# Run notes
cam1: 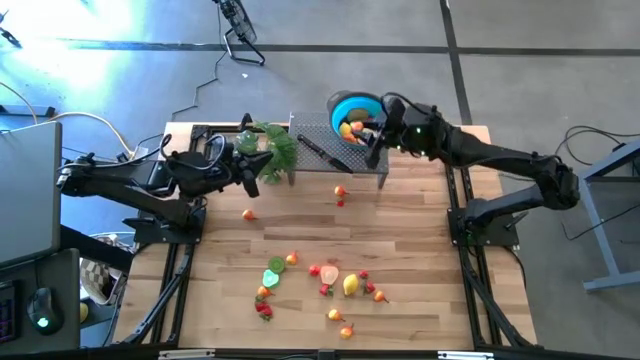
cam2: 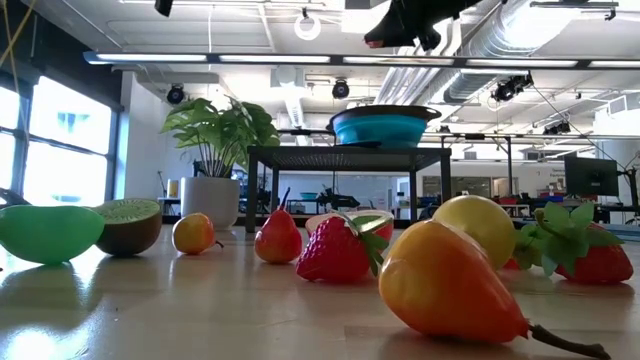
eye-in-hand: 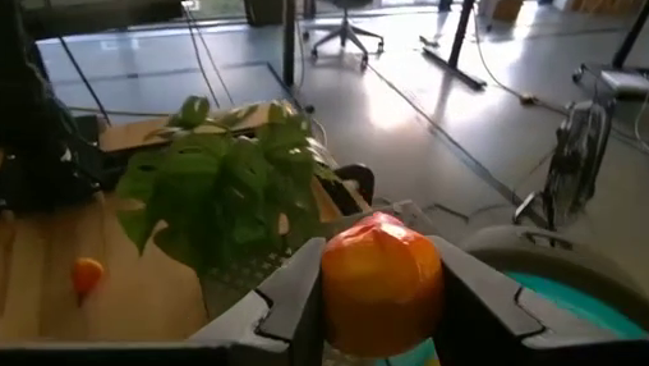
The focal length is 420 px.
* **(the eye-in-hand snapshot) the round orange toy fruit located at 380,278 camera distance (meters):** 0.08
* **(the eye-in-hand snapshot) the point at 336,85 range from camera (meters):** 2.83
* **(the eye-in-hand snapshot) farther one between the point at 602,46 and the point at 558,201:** point at 602,46
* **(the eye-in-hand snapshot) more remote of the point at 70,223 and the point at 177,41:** point at 177,41
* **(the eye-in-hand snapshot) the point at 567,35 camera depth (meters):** 3.94
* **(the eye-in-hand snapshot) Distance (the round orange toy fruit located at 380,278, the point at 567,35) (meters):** 4.77
